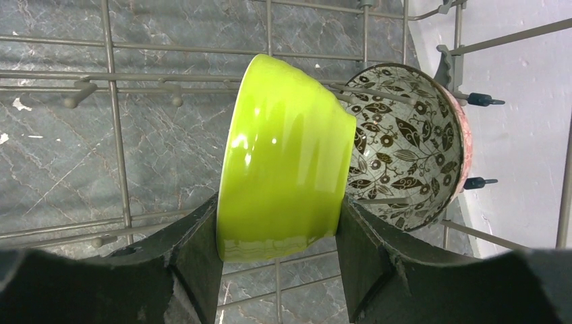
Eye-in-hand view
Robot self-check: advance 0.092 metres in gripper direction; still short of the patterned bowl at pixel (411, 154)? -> no
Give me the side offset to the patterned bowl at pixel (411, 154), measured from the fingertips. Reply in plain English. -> The left/right gap between the gripper fingers and the patterned bowl at pixel (411, 154) measures 4.1 inches right.
